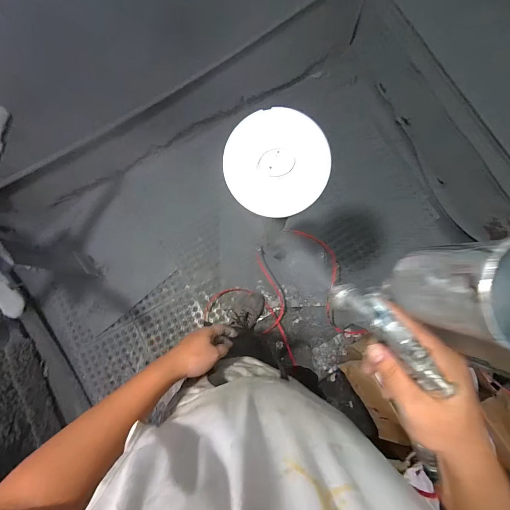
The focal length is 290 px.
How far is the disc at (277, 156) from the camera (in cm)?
47.0
